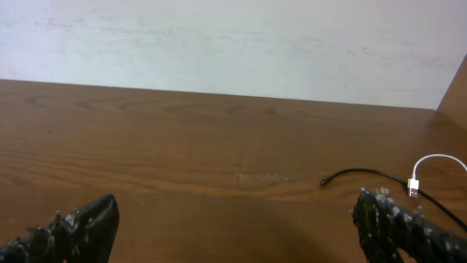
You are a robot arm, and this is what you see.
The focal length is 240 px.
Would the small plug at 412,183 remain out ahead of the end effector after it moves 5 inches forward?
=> yes
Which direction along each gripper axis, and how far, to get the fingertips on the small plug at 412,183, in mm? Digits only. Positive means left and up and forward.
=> -270, -146, 217
